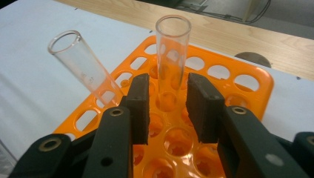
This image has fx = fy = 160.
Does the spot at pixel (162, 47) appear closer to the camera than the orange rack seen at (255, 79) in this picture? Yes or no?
yes
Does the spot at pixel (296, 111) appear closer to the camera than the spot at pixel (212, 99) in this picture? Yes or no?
no
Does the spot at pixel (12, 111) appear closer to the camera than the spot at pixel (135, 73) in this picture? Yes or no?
no
